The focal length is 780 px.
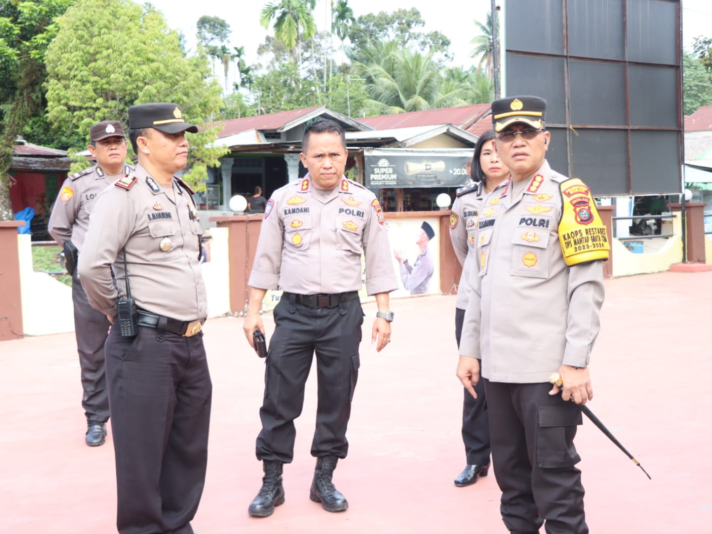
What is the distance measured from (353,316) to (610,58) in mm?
11407

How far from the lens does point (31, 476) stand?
4312mm

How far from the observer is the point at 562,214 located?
2.72 m

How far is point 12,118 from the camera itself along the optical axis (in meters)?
18.9

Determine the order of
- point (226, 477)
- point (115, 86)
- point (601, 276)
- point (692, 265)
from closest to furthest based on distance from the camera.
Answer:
point (601, 276)
point (226, 477)
point (692, 265)
point (115, 86)

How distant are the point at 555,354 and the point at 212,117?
22.2 metres

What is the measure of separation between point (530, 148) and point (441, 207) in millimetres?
9612

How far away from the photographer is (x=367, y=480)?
418 cm

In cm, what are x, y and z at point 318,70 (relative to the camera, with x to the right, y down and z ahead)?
(-206, -1093, 4341)

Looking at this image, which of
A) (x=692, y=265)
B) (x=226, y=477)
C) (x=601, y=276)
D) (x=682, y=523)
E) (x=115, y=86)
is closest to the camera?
(x=601, y=276)

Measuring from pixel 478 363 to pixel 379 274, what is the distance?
1.02 m

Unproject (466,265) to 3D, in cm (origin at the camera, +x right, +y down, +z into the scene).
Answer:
(58, -1, 406)

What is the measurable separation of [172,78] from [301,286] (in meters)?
15.7

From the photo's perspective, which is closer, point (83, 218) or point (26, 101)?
point (83, 218)

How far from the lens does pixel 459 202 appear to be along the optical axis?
4.35 m

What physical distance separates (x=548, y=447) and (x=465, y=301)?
1401 mm

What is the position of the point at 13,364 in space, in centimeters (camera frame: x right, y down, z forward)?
(-321, 91, 734)

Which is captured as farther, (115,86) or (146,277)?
(115,86)

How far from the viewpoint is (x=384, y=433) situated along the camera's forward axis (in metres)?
5.01

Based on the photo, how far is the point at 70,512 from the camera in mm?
3769

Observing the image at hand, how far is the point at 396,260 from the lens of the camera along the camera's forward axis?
1144cm

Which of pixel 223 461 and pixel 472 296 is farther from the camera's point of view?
pixel 223 461

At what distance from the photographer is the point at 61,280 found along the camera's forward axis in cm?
939
